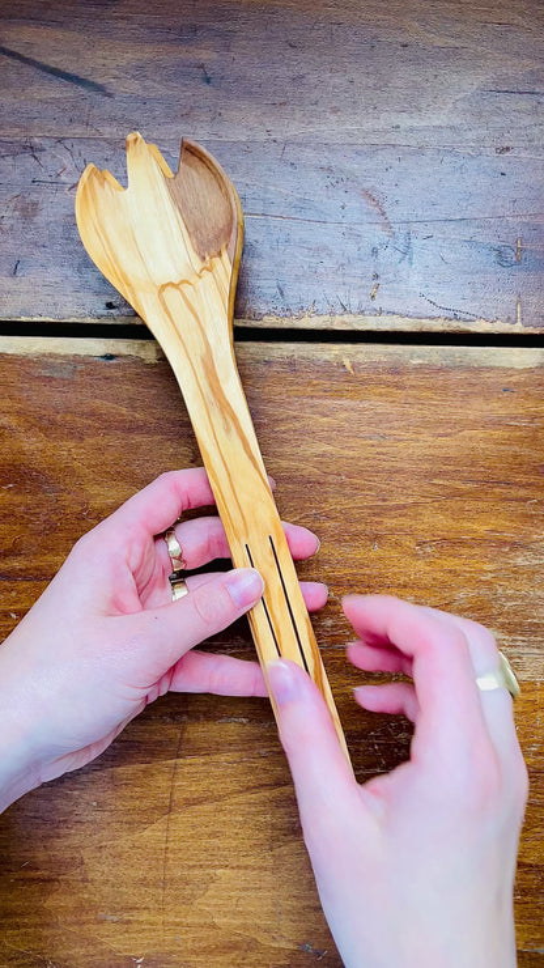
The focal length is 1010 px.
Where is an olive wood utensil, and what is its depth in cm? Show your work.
Position in the image: (196, 342)
Edges: (134, 138), (343, 744)
Span in the image = √((343 − 134)² + (744 − 138)²) = 641 px
Physical span ≈ 26.2 cm
Depth = focal length × physical span / span in the image = 1010 × 26.2 / 641 = 41.3 cm
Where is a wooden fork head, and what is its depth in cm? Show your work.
Position in the image: (161, 223)
Edges: (76, 209), (242, 234)
Span in the image = √((242 − 76)² + (234 − 209)²) = 168 px
Physical span ≈ 6.9 cm
Depth = focal length × physical span / span in the image = 1010 × 6.9 / 168 = 41.5 cm
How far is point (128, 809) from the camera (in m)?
0.406
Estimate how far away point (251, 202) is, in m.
0.442
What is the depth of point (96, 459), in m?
0.426
